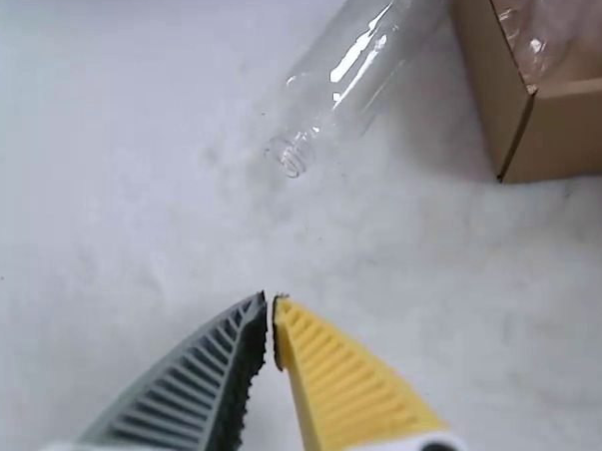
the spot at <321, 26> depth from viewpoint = 0.26 meters
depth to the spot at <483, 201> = 0.20 meters
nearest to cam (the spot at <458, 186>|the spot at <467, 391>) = the spot at <467, 391>
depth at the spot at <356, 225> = 0.20 meters
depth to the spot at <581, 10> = 0.23 meters
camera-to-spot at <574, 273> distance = 0.18 meters
